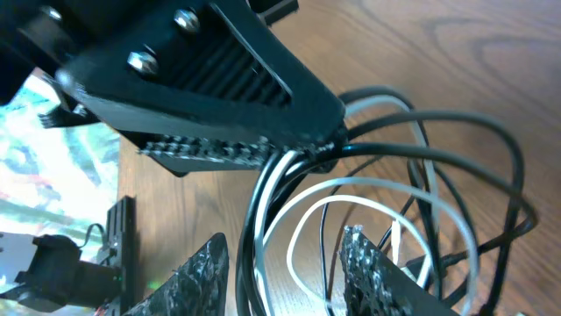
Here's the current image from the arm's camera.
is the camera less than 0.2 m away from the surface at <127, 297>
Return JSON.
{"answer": false}
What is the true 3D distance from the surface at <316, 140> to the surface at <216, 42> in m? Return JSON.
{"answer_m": 0.051}
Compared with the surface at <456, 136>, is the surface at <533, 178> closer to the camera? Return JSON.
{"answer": true}
